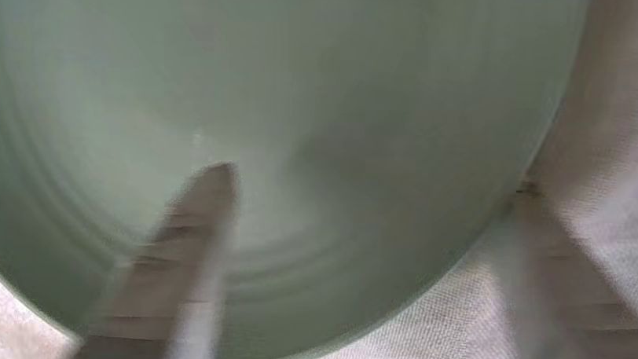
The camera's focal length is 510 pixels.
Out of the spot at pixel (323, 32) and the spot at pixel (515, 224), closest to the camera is the spot at pixel (515, 224).
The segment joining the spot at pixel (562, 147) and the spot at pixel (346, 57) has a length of 5 cm.
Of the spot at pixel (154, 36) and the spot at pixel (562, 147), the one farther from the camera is the spot at pixel (154, 36).
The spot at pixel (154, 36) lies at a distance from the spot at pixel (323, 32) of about 5 cm.
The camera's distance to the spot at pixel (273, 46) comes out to 12 cm.
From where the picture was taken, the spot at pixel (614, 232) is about 11 cm away.
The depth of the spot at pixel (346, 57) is 11 cm.
